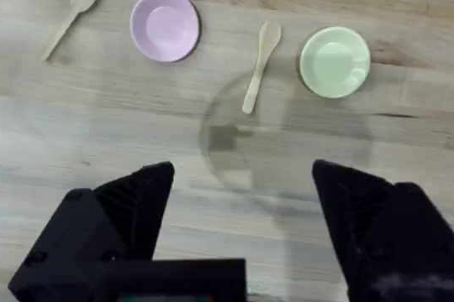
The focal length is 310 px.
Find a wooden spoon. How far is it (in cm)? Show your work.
Pixel: (258, 63)
Opposite edges: (250, 113), (273, 21)
Size in pixels = sqrt((273 - 250)^2 + (113 - 21)^2) = 95 px
True size ≈ 10.9 cm
Distance = focal length * true size / size in pixels = 310 * 10.9 / 95 = 35.6 cm
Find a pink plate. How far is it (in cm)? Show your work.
Pixel: (165, 28)
Opposite edges: (130, 31), (200, 31)
Size in pixels = 200 - 130 = 70 px
True size ≈ 8.0 cm
Distance = focal length * true size / size in pixels = 310 * 8.0 / 70 = 35.4 cm
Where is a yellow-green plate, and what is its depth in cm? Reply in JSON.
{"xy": [335, 60], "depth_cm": 35.4}
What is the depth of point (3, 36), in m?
0.368
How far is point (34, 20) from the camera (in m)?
0.363
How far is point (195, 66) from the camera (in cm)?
36.6
